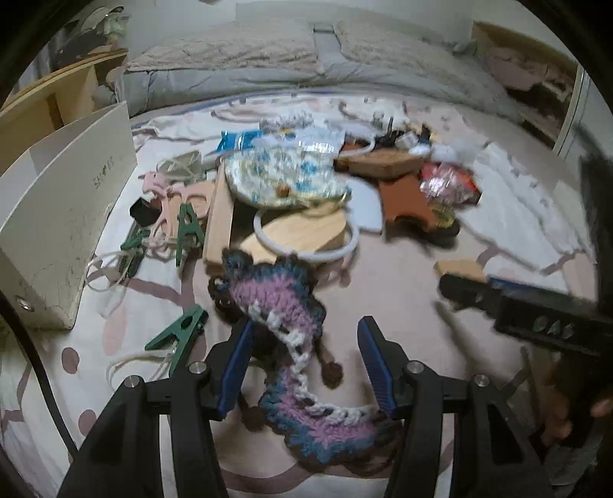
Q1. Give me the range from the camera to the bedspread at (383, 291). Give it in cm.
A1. ~16.1 cm

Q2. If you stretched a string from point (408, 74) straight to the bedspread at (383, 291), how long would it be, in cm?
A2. ~93.4 cm

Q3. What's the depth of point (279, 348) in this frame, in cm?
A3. ~11.7 cm

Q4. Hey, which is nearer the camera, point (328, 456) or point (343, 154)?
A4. point (328, 456)

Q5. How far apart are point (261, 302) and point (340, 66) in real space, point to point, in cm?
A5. ~85.9 cm

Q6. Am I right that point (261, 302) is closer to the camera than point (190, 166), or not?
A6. yes

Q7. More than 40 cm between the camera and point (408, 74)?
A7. yes

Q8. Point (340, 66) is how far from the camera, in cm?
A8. ~59.6 cm

